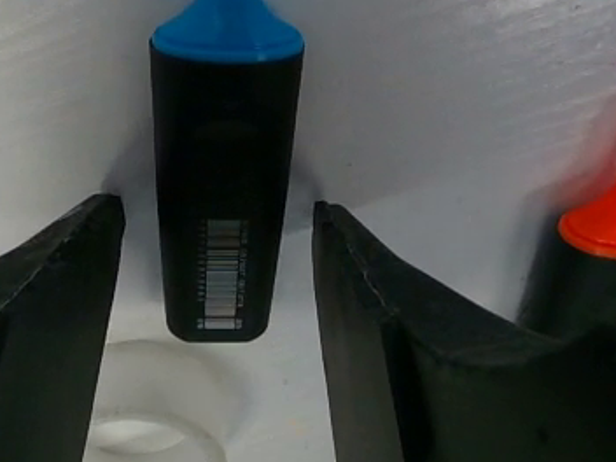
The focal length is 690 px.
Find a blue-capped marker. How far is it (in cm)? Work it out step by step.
Pixel: (226, 60)
Edge pixels: (154, 113), (294, 113)
Size in the image = 294 - 154 = 140 px
True size: about 2.6 cm
Depth = focal length * true size / size in the image = 690 * 2.6 / 140 = 12.8 cm
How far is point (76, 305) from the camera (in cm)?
11.5
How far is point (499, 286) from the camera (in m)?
0.166
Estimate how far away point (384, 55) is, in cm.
13.4
